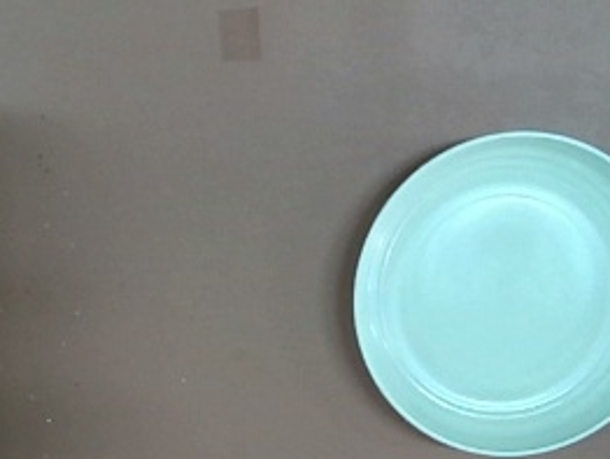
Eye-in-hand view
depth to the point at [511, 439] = 57 centimetres
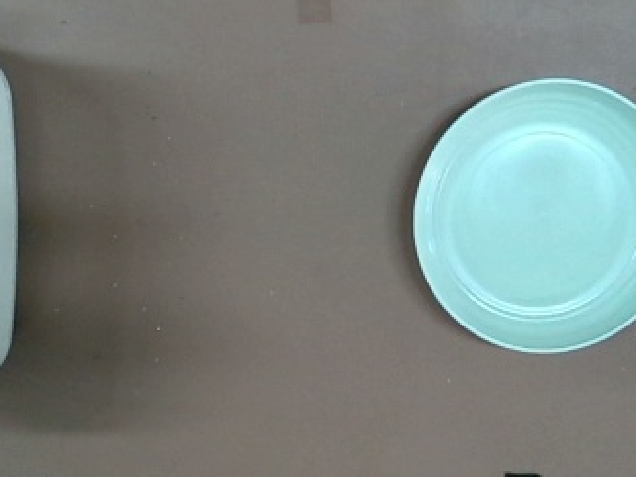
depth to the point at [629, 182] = 55 centimetres
